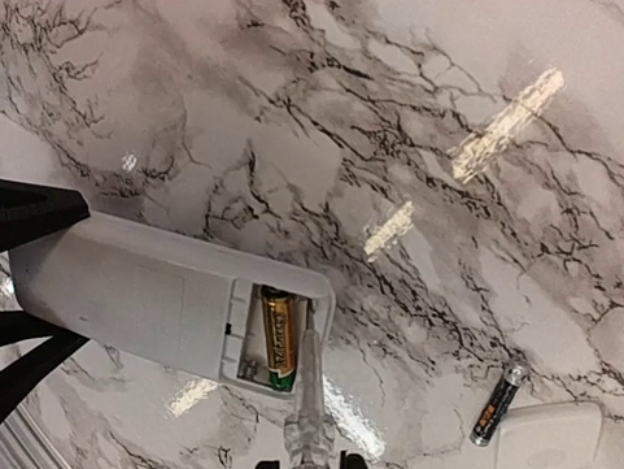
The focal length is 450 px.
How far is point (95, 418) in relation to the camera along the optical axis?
0.241 meters

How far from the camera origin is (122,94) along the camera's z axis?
207mm

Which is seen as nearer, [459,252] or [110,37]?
[459,252]

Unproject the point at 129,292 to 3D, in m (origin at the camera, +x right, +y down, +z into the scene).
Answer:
(-0.065, 0.020, 0.149)

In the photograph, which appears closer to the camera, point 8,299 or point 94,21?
point 94,21

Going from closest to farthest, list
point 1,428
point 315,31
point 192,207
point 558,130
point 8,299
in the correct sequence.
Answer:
point 558,130 < point 315,31 < point 192,207 < point 8,299 < point 1,428

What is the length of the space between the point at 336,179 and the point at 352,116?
0.027 metres

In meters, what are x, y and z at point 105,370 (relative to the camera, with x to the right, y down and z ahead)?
(-0.119, 0.078, 0.232)

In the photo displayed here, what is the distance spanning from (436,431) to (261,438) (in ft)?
0.286

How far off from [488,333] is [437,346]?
0.073 feet

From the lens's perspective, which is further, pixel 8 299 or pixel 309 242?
pixel 8 299

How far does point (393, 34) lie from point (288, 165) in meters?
0.071

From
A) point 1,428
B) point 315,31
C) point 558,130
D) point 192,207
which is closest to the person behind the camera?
point 558,130

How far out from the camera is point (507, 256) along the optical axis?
0.556 feet

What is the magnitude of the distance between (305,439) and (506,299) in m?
0.116

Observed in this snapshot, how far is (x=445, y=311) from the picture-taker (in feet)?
0.586

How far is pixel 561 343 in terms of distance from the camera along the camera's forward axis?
16.7 cm

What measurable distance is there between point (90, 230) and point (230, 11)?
0.385 ft

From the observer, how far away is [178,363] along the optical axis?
0.160 metres

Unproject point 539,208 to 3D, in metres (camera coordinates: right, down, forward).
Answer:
(0.091, -0.011, 0.164)

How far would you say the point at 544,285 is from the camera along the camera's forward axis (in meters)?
0.167

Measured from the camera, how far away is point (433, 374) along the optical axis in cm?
18.3

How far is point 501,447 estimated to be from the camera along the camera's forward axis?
0.566 ft
